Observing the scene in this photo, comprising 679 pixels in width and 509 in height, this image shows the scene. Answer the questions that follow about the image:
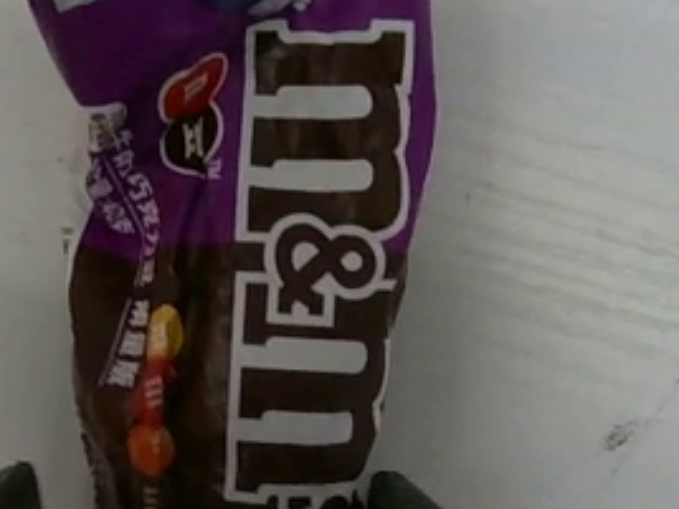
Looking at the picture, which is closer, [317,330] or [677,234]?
[317,330]

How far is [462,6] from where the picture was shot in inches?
5.89

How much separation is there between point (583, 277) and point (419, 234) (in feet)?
0.082

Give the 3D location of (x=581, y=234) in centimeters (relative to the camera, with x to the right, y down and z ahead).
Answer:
(3.5, -0.3, 15.1)

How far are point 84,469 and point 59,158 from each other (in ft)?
0.160

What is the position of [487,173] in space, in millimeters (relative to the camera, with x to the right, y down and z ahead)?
(21, -11, 150)

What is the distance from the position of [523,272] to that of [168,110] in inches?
2.29

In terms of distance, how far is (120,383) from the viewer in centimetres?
12.9

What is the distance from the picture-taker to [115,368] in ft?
0.425

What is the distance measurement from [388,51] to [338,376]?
0.042 metres

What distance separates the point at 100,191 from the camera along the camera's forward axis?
13.1 centimetres

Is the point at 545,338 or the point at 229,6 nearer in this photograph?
the point at 229,6

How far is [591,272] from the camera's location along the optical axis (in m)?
0.151

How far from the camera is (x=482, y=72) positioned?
15.0 centimetres

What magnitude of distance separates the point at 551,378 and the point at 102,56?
0.080 meters

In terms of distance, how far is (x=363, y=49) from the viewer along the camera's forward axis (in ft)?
0.430

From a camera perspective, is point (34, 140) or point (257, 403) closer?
point (257, 403)

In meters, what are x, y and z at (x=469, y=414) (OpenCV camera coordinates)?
(0.020, 0.024, 0.152)

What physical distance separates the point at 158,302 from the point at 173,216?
1.1 cm

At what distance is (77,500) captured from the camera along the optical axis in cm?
15.3

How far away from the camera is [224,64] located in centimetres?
12.8
